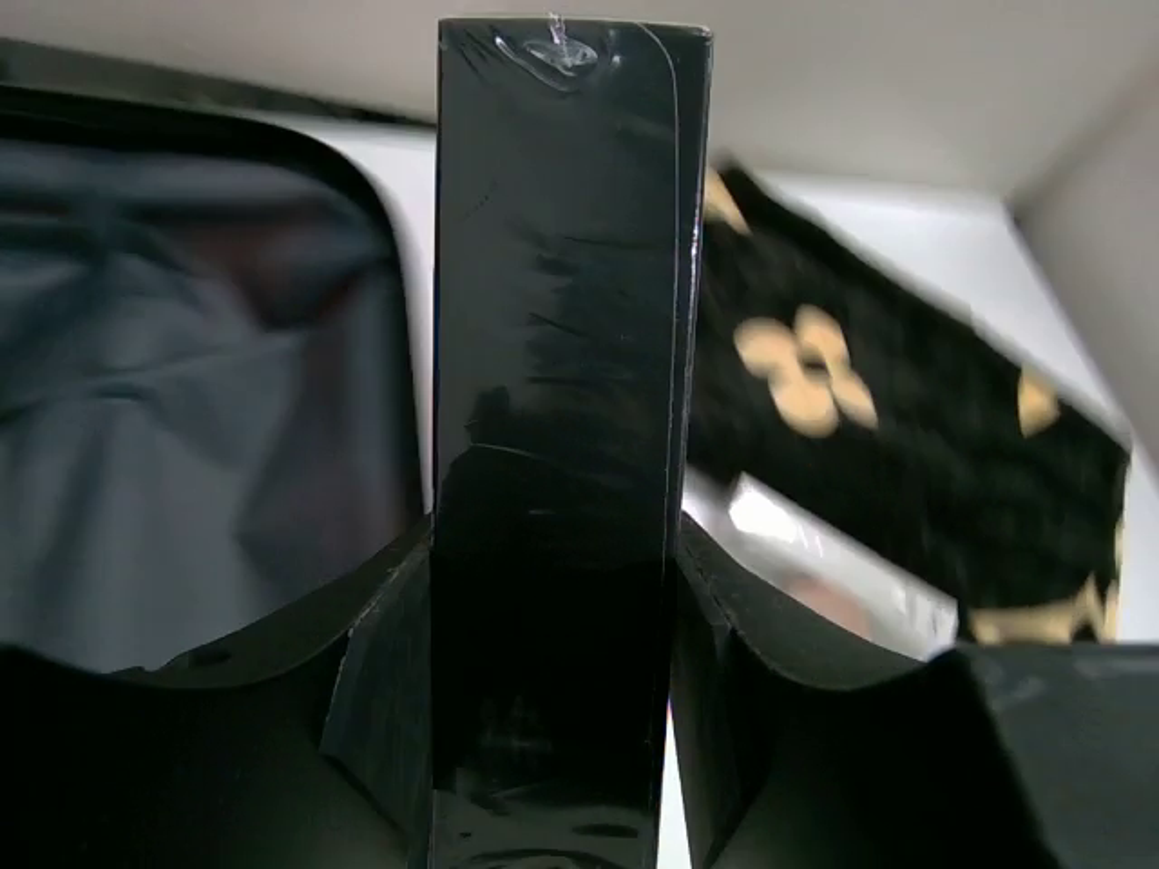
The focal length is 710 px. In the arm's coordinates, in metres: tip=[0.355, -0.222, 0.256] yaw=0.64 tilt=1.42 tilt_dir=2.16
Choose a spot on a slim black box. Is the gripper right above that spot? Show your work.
Slim black box: at (565, 310)
Where the gripper would land: (556, 521)
Gap right in the image ≈ -0.013 m
Gap up in the image ≈ 0.010 m
Image right, in the arm's axes = (cos(yaw), sin(yaw)) = (cos(0.64), sin(0.64)) = (0.802, 0.597)
Image up, in the arm's axes = (-sin(yaw), cos(yaw)) = (-0.597, 0.802)
Move = gap right · image right + gap up · image up = -0.013 · (0.802, 0.597) + 0.010 · (-0.597, 0.802) = (-0.016, 0.000) m
Goal = tip + move = (0.355, -0.222) + (-0.016, 0.000) = (0.339, -0.222) m
Length of the move = √((-0.016)² + 0.000²) = 0.016 m
Lined up (within 0.02 m)? 0.016 < 0.02, so yes
